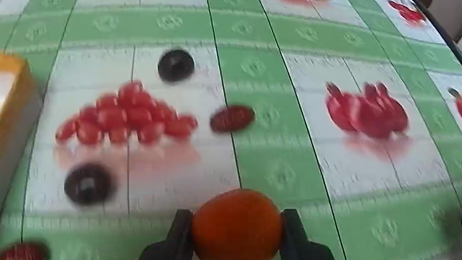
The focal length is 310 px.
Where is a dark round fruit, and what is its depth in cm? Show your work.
Pixel: (177, 65)
Opposite edges: (158, 70), (193, 61)
Apparent size = √((193 − 158)² + (70 − 61)²) = 36 px
Actual size ≈ 2.6 cm
Distance = focal length × actual size / apparent size = 310 × 2.6 / 36 = 22.4 cm
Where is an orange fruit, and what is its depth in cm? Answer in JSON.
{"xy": [238, 228], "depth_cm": 9.8}
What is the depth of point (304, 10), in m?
0.318
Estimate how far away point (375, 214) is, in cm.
19.2
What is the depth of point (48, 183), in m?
0.160
